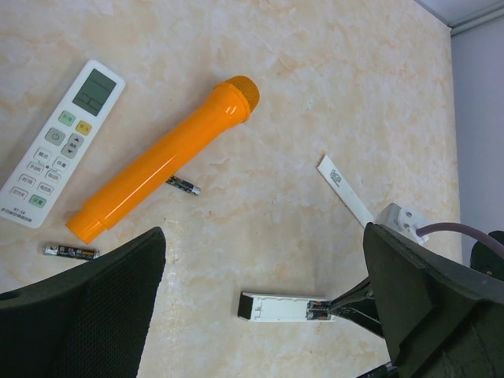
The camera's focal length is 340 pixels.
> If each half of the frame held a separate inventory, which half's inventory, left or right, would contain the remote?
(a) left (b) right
a
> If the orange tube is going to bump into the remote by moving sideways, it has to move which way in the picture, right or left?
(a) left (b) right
a
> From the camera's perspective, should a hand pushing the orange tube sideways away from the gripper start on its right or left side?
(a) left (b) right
b
